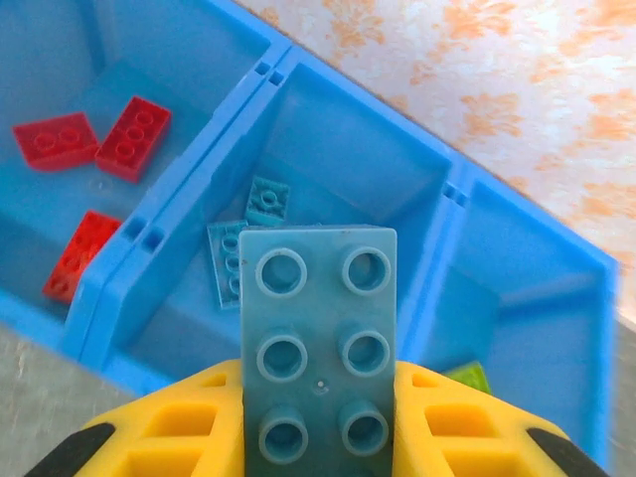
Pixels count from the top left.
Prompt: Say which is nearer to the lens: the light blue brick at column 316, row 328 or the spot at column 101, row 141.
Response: The light blue brick at column 316, row 328

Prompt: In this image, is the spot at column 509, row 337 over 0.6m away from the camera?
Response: No

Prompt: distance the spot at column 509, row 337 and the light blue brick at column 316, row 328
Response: 0.345m

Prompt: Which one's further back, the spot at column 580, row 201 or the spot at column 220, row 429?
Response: The spot at column 580, row 201

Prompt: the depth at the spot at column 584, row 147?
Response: 0.331m

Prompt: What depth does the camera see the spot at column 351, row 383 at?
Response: 0.075m

